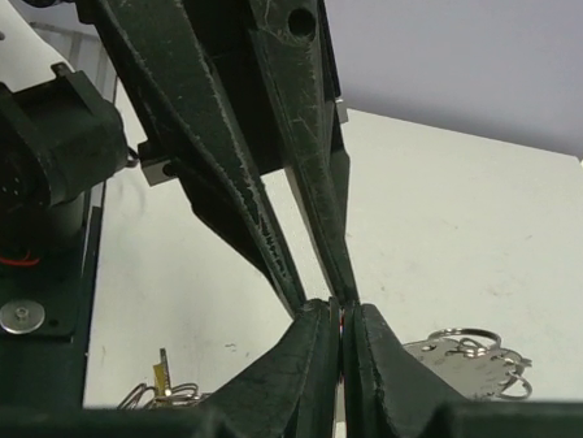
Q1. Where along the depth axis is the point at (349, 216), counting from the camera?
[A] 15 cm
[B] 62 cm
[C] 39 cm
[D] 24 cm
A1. B

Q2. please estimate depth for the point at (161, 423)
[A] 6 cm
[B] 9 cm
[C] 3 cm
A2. C

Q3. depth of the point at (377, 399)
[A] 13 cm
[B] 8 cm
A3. B

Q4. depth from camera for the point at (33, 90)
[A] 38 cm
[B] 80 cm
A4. A

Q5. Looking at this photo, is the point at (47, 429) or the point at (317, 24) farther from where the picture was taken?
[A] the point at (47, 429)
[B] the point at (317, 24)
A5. B

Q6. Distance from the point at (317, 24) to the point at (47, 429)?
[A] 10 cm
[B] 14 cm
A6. B

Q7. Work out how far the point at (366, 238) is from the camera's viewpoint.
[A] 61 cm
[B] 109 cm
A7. A

